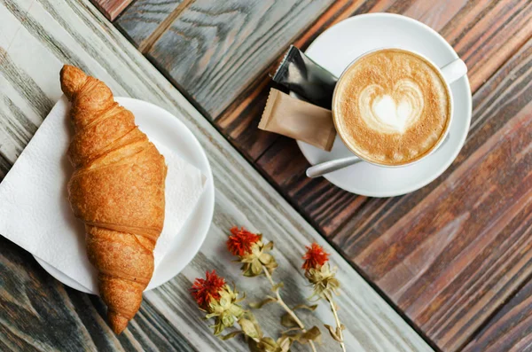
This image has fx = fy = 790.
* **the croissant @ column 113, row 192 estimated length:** 179 mm
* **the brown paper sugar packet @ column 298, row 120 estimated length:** 54 mm
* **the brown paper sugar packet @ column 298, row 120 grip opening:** 27 mm
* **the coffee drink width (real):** 81 mm
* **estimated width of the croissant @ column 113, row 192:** 69 mm
